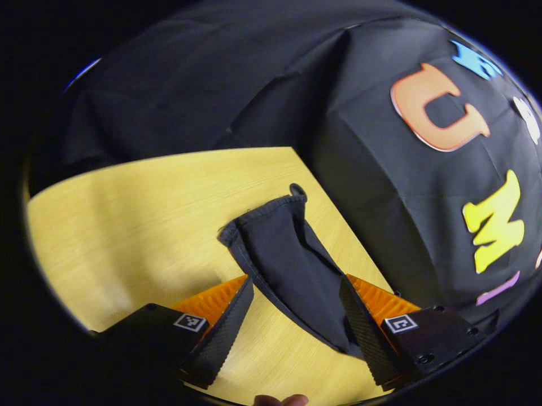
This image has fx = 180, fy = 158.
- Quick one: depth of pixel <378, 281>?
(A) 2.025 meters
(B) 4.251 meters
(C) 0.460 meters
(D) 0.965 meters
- (C) 0.460 meters
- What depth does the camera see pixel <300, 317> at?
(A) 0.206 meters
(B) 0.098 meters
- (A) 0.206 meters
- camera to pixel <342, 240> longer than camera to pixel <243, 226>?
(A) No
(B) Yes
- (B) Yes
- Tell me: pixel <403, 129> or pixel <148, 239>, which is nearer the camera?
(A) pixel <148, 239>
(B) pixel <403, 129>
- (A) pixel <148, 239>
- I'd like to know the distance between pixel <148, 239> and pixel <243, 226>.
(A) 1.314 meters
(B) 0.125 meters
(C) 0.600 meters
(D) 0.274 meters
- (B) 0.125 meters
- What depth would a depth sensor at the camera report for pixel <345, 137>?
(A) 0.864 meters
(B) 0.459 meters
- (B) 0.459 meters
